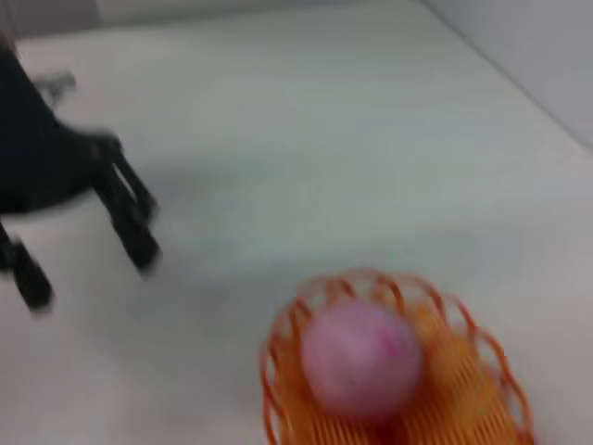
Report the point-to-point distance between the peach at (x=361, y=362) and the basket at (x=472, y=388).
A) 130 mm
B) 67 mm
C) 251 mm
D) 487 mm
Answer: B)
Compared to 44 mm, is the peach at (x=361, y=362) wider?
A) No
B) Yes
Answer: B)
